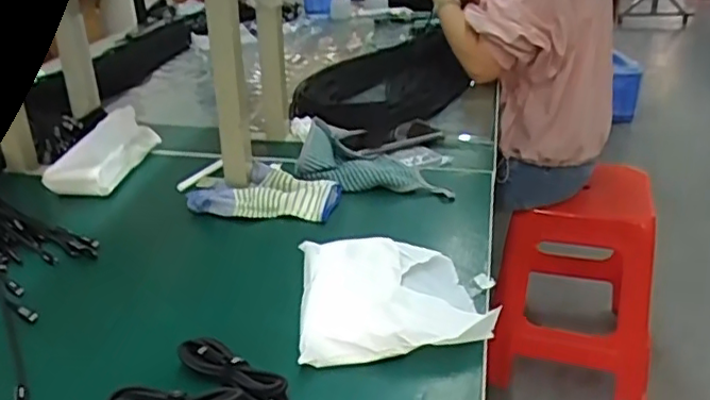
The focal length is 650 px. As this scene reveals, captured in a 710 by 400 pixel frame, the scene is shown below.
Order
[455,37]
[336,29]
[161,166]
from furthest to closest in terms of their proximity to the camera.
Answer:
[336,29], [455,37], [161,166]

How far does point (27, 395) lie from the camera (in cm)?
53.5

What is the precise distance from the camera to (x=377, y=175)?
0.85 metres

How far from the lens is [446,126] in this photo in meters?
1.02

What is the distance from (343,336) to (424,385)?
0.08 m

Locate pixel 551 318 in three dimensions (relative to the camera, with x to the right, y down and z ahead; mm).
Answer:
(610, 369, 2036)

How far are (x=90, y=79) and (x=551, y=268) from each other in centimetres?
133.5

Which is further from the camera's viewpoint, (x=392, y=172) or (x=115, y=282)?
(x=392, y=172)

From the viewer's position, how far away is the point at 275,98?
97.8 centimetres

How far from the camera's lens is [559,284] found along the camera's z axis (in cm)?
192.2

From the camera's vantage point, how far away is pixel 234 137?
32.79 inches

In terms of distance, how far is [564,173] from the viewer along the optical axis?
139.0 cm

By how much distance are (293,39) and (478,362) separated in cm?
113.1

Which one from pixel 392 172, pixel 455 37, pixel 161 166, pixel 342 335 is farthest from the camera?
pixel 455 37

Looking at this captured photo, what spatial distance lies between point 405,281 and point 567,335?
0.98 metres

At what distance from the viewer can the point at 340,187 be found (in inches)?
32.23

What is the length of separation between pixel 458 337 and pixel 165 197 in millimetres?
463

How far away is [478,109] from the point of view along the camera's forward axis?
3.517 ft

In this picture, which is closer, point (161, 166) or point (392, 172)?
point (392, 172)

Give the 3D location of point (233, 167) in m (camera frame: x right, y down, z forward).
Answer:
(-0.159, -0.042, 0.853)

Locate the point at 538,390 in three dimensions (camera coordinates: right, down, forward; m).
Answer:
(0.419, 0.436, 1.498)

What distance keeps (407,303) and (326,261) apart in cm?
9.7

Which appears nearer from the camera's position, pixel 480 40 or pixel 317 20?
pixel 480 40
